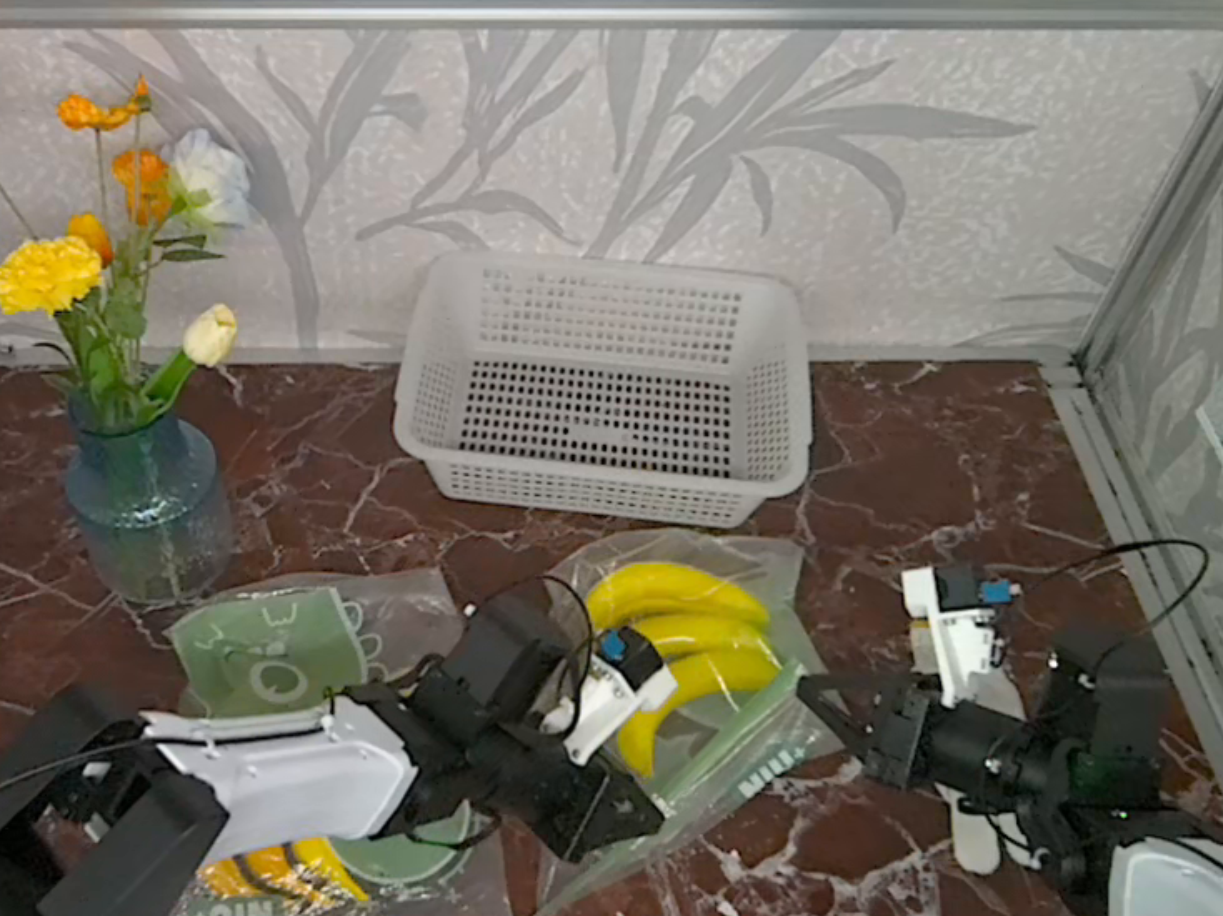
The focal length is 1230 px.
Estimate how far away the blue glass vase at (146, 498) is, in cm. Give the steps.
Edge pixels: (67, 498), (224, 498)
True span ≈ 12.2 cm
Span in the image = 224 - 67 = 157 px
Distance = focal length · true span / span in the image = 1230 · 12.2 / 157 = 95.6 cm
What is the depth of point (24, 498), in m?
1.128
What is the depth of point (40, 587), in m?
1.064
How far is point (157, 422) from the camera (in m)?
0.929
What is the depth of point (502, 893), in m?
0.883
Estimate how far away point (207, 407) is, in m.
1.202
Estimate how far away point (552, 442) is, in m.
1.159
